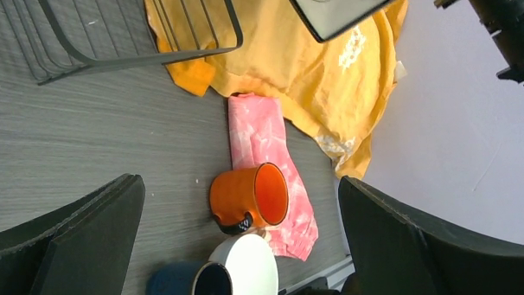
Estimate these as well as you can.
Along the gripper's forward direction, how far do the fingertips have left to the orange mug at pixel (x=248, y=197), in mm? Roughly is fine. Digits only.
143
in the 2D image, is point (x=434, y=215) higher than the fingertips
no
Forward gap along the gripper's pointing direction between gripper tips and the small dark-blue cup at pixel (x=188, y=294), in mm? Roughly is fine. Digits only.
13
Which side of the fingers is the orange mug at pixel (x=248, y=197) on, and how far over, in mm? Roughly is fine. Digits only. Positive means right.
+5
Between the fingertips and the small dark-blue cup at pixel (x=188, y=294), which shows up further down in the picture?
the small dark-blue cup at pixel (x=188, y=294)
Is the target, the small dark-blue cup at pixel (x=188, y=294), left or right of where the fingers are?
left
